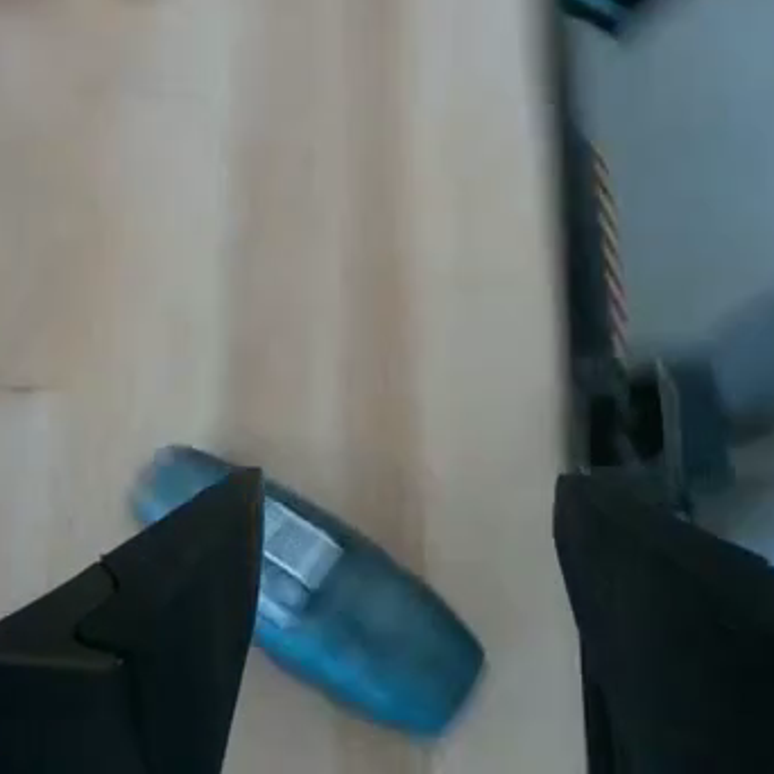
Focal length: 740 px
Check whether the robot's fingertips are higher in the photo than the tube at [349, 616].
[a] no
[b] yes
[b]
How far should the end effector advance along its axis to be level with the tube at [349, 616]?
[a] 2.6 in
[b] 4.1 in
[a]
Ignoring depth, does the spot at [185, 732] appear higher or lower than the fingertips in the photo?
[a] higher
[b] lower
[b]
